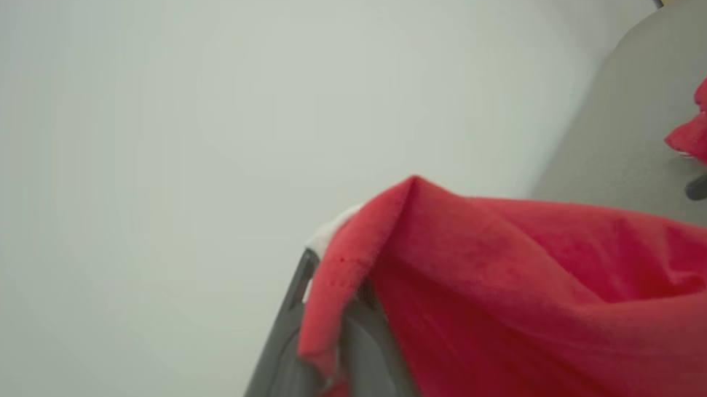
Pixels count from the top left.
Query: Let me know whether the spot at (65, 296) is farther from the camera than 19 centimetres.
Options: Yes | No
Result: Yes
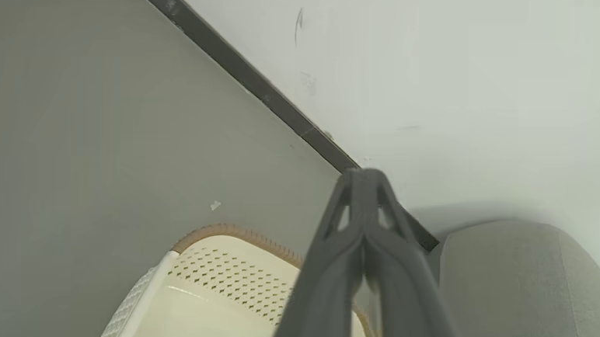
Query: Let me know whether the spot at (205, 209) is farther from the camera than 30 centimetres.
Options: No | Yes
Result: Yes
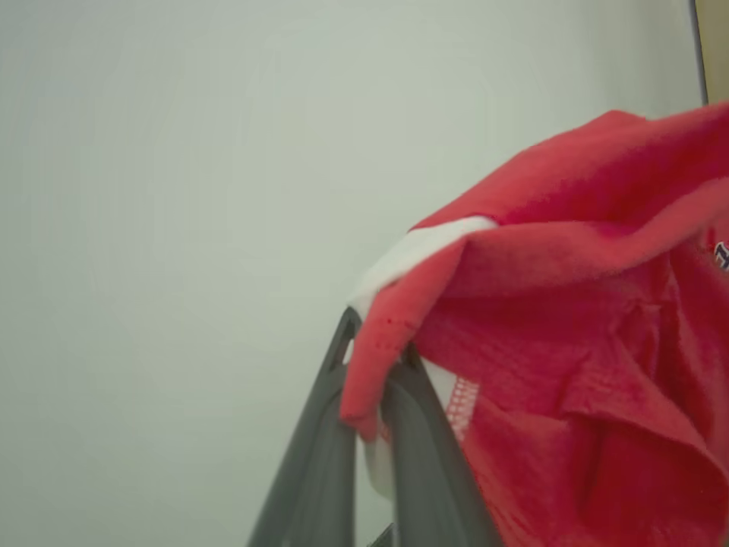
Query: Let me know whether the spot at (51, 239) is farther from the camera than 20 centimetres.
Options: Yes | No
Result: Yes
